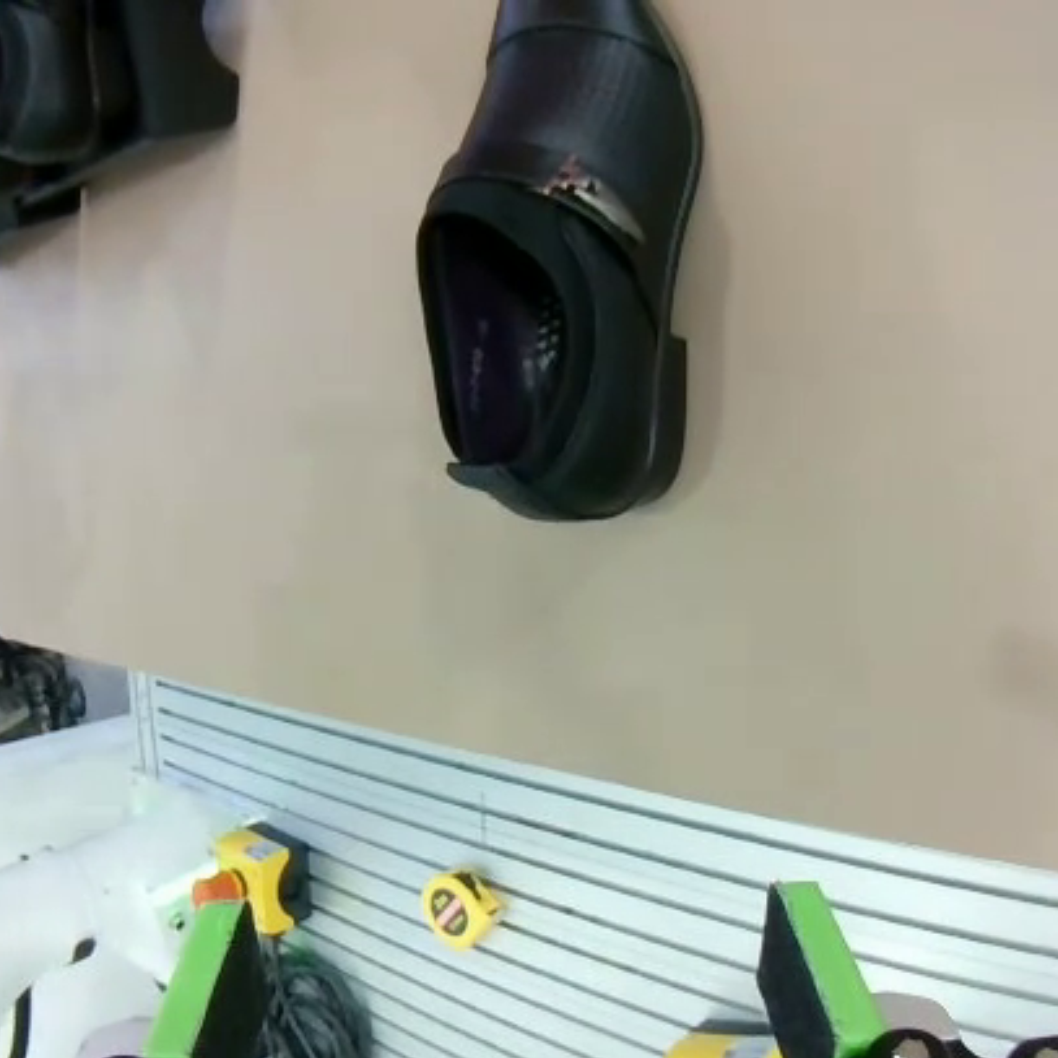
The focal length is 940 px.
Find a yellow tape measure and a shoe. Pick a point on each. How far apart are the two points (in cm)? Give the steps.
Yellow tape measure: pixel (458, 903), depth ≈ 70.1 cm
Shoe: pixel (562, 201), depth ≈ 31.2 cm
Gap in the image plane ≈ 36.1 cm
Depth gap = 70.1 - 31.2 = 38.9 cm
Total distance = √(gap in the image plane² + depth gap²) = √(36.1² + 38.9²) = 53.1 cm
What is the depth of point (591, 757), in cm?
45.1
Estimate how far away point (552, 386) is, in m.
0.34
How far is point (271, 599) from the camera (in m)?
0.59
